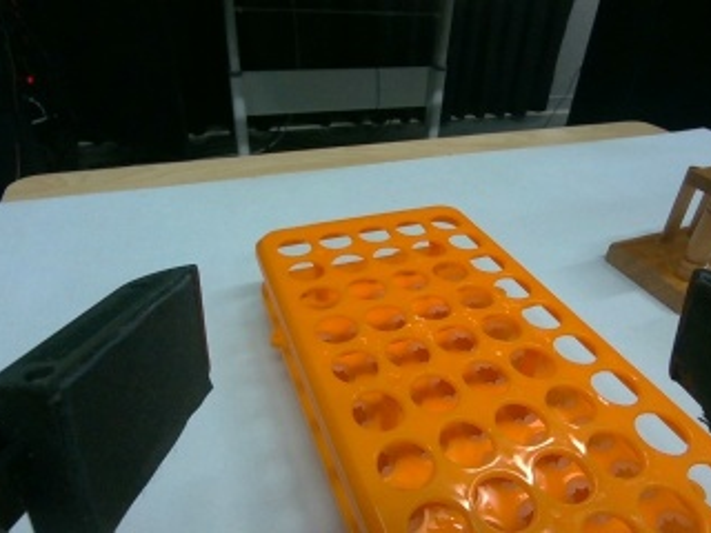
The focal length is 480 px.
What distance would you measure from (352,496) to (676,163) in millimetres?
543

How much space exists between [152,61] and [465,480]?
1.68 metres

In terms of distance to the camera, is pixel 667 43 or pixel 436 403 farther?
pixel 667 43

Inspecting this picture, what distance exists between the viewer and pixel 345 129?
2.31m

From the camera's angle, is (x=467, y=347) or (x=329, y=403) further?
(x=467, y=347)

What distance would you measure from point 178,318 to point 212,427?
0.16m

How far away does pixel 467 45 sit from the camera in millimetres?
2290

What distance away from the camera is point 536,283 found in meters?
0.23

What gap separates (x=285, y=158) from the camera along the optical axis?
518 millimetres

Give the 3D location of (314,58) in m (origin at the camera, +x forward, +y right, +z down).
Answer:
(1.999, -0.165, -0.854)

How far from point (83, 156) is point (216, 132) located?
0.53 m

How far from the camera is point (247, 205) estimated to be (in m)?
0.39

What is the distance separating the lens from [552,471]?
151 millimetres

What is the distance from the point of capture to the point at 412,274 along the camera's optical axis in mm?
240

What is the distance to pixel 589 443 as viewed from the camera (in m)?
0.16

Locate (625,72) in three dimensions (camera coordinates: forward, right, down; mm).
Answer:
(1323, 776, -560)

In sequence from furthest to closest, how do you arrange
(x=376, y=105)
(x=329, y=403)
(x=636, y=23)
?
(x=376, y=105), (x=636, y=23), (x=329, y=403)

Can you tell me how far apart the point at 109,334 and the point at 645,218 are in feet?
1.43

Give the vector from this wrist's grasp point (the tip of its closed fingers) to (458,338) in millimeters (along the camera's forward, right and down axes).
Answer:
(89, 25, 23)

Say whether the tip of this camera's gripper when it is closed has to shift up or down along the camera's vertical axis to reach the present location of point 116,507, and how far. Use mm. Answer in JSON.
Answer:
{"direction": "down", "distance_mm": 24}

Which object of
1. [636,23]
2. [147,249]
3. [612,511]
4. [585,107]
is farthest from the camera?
[585,107]

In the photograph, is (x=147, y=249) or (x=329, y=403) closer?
(x=329, y=403)

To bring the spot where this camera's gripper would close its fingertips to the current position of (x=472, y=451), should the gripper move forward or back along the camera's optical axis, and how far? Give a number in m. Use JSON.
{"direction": "forward", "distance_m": 0.046}

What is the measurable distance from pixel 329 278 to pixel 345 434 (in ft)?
0.29

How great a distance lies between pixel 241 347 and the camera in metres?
0.26

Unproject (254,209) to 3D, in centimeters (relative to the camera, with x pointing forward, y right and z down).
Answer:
(38.6, -7.8, -4.4)

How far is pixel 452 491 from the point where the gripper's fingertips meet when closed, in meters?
0.07
